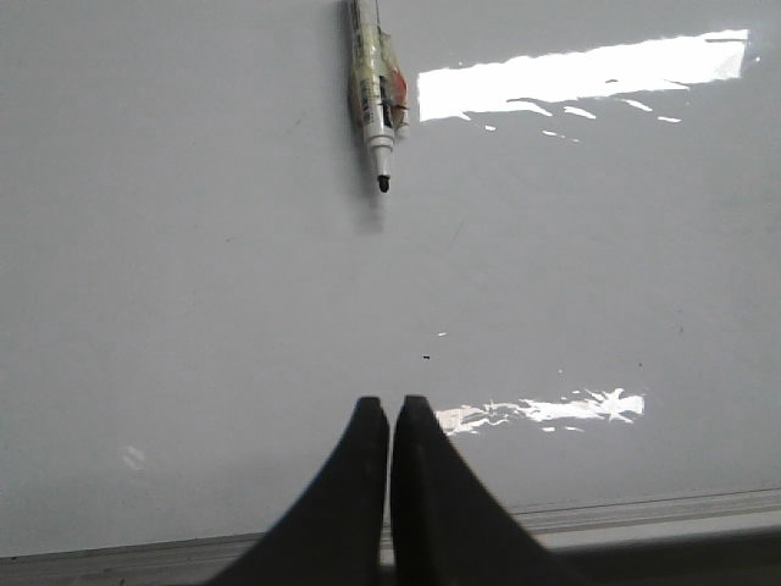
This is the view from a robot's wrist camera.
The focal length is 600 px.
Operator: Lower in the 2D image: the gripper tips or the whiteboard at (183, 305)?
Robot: The gripper tips.
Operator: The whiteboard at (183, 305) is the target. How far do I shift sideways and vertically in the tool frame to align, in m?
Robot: Left by 0.095 metres; down by 0.044 metres.
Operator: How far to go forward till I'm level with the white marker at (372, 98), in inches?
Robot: 7.9 inches.
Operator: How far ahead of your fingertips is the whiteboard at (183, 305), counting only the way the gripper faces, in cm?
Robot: 16.4 centimetres.
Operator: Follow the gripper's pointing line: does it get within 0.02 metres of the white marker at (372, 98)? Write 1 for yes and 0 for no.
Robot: 0
